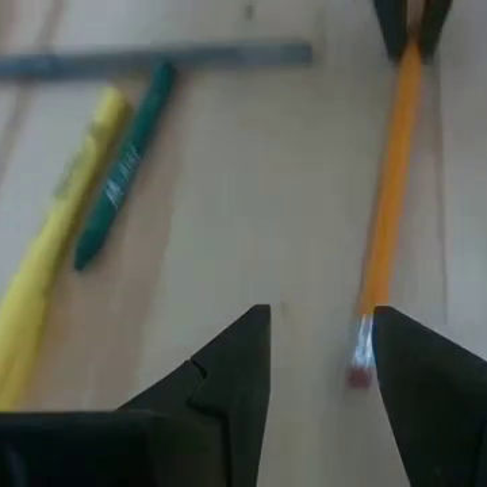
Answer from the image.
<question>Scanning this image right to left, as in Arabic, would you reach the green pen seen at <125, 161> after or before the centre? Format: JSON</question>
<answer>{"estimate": "after"}</answer>
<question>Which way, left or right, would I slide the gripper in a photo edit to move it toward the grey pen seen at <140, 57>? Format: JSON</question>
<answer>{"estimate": "left"}</answer>
